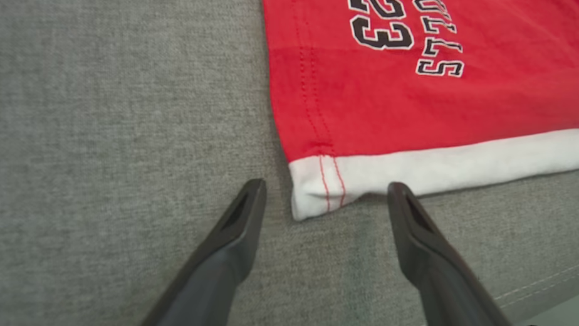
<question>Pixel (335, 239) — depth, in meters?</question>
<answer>0.101</answer>
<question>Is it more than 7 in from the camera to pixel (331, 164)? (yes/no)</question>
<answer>No</answer>
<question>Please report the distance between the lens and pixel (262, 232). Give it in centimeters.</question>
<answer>9.5</answer>
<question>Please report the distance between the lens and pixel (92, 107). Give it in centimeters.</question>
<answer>9.4</answer>
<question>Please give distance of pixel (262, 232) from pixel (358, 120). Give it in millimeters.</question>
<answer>50</answer>
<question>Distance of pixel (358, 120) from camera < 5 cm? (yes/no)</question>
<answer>No</answer>
